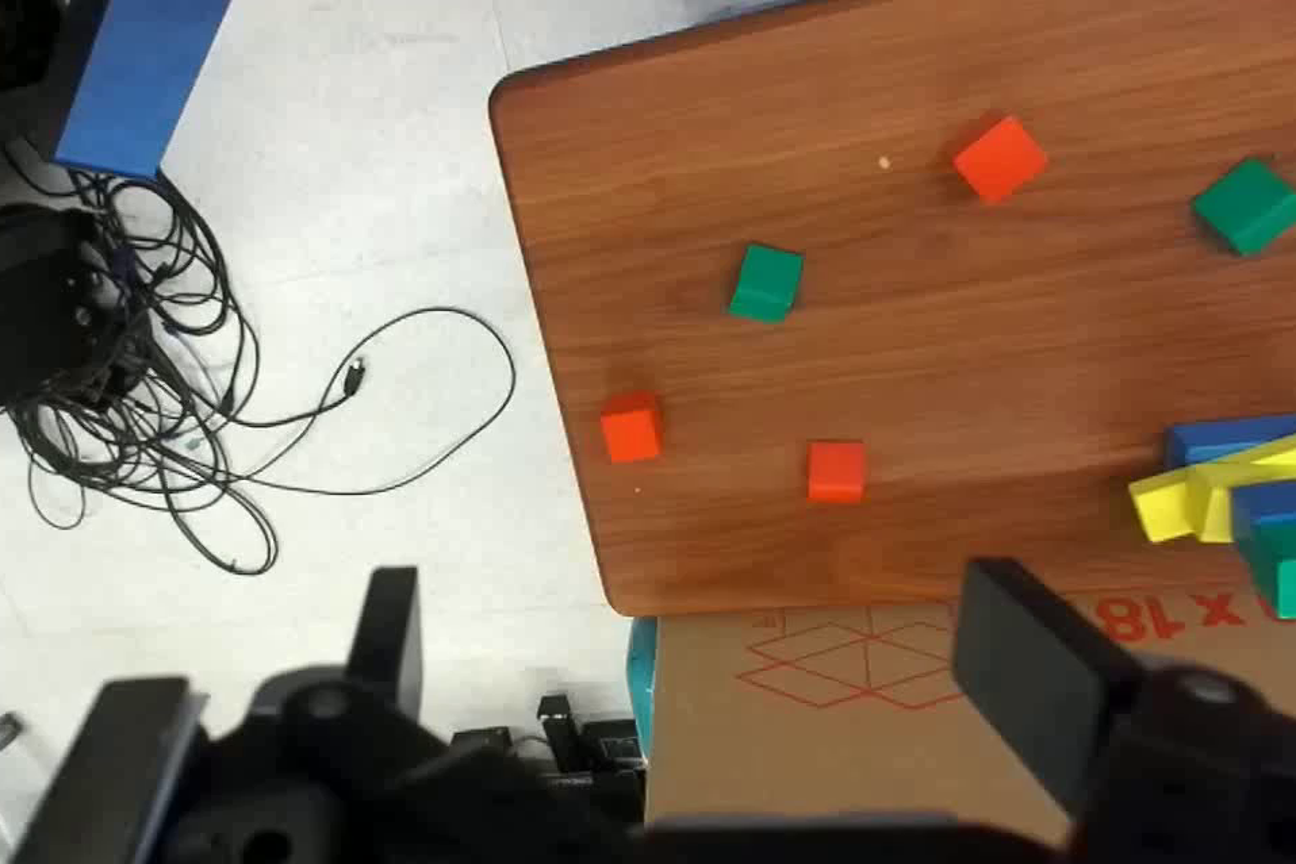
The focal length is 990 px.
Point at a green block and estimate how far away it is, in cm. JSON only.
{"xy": [1249, 207], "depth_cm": 44.7}
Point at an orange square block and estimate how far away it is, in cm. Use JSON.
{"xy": [1003, 160], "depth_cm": 44.6}
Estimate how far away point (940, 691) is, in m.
0.547
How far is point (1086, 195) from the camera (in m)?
0.473
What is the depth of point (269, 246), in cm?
144.7
